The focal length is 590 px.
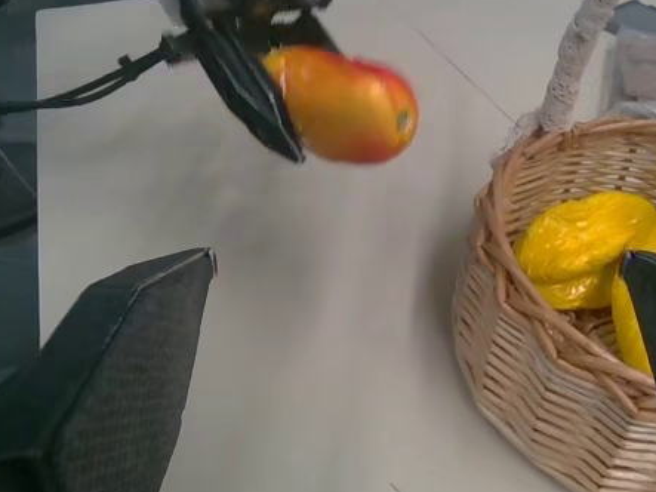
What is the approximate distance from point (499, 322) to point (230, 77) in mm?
149

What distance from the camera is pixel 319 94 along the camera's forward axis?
22.2 centimetres

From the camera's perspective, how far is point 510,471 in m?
0.279

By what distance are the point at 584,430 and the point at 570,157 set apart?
163 mm

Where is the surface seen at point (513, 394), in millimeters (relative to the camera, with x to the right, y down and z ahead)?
(83, 67, 258)

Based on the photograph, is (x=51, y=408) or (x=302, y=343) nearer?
(x=51, y=408)

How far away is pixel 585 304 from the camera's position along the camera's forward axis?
0.307 metres

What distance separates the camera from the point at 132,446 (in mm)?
71

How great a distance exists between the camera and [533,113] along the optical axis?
0.314m

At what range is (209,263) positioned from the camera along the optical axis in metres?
0.103

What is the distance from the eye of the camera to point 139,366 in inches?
2.89

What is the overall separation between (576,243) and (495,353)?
9.2 cm

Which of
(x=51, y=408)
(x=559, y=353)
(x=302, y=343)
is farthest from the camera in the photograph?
(x=302, y=343)

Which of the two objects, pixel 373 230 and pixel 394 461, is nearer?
pixel 394 461

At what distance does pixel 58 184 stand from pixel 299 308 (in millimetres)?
210

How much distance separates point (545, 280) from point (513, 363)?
0.075m

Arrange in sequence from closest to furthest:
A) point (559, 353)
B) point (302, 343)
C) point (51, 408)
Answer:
point (51, 408)
point (559, 353)
point (302, 343)

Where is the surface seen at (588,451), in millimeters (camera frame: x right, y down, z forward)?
(107, 85, 235)

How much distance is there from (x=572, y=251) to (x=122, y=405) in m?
0.282

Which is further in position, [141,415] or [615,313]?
[615,313]

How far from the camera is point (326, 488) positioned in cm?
27.9

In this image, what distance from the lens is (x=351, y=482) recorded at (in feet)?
0.921

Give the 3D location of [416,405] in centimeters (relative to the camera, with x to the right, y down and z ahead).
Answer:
(4.6, 8.3, 30.5)
